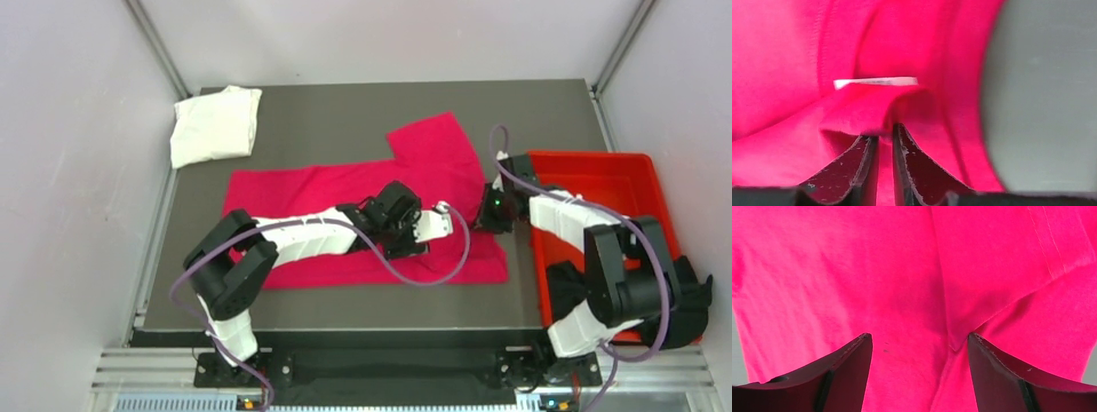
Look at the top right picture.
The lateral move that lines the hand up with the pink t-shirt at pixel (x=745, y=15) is 7.6 cm to the left.
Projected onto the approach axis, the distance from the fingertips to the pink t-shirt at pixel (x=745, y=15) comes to 5.5 cm.
